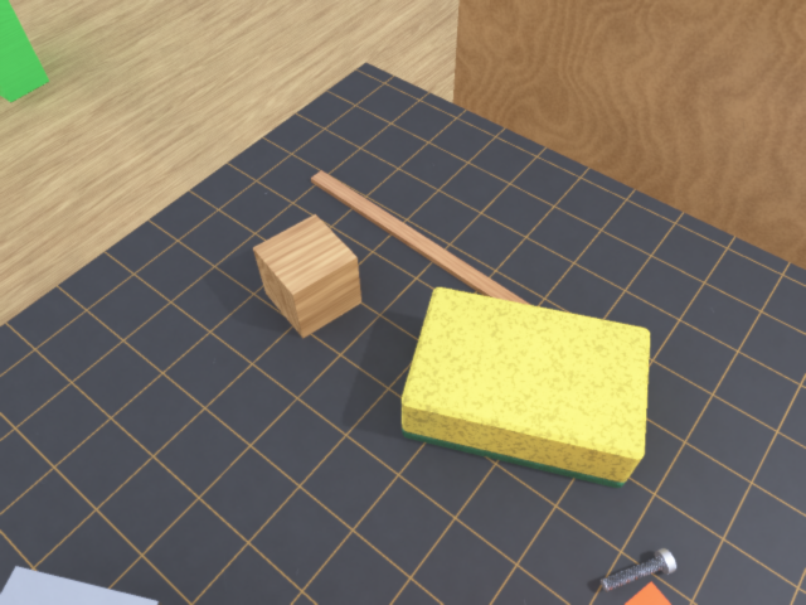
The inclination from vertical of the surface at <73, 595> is 90 deg.
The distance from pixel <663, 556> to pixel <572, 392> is 7.4 cm.
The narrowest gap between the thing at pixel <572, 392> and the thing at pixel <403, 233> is 0.5 cm.
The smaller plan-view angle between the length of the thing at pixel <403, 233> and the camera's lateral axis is 41 deg.
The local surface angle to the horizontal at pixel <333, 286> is 90 deg.
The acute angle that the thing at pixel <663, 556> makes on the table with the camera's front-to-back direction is 71 deg.
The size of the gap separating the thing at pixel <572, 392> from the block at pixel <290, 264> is 4.1 cm.
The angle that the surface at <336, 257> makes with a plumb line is 90 deg.
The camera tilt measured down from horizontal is 54 deg.
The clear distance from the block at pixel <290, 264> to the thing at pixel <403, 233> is 4.0 cm.
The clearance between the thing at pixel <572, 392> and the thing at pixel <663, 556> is 3.0 cm.
